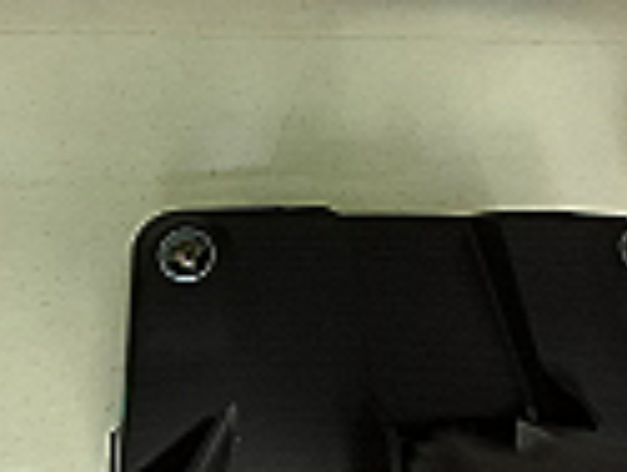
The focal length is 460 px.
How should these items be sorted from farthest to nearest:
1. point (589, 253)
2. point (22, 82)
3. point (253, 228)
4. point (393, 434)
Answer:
1. point (22, 82)
2. point (589, 253)
3. point (253, 228)
4. point (393, 434)

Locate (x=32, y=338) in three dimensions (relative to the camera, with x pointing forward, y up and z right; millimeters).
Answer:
(663, -152, -415)

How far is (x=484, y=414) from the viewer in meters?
0.477

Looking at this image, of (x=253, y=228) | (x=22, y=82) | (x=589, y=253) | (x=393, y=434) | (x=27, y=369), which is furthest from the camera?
(x=22, y=82)

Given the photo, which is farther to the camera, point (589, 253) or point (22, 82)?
point (22, 82)

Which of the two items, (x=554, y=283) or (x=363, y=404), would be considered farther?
(x=554, y=283)

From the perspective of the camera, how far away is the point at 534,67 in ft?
3.432

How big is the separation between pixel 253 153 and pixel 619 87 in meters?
0.892

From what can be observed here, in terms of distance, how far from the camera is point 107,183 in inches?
29.36

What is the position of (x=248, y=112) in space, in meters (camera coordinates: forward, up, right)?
(0.840, 0.228, -0.121)

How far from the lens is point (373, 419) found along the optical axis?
0.426 meters

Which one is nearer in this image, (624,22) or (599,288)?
(599,288)

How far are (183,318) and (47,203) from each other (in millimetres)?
432

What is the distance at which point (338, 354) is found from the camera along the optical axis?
0.449 metres

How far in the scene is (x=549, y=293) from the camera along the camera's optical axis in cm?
52.6

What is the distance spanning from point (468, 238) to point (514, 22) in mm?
745

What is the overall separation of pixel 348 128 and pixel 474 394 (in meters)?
0.557

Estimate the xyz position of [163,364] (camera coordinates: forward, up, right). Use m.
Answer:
(0.421, -0.119, -0.140)

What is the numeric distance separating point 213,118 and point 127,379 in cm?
53.5

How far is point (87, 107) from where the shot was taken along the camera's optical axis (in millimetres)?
775

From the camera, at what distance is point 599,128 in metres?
1.041

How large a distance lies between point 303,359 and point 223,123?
20.61 inches

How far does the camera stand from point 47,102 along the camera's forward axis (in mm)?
762
